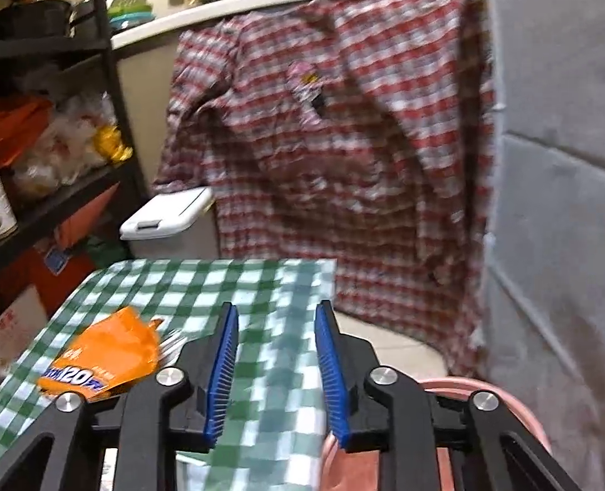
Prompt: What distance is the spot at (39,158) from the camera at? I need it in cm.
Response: 59.9 centimetres

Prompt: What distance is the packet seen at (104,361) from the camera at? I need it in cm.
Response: 31.1 centimetres

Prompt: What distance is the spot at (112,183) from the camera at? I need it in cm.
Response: 77.3 centimetres

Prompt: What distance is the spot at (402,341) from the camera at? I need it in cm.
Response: 78.3 centimetres

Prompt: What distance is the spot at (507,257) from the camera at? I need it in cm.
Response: 40.0 centimetres

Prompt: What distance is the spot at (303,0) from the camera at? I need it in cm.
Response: 66.1 centimetres

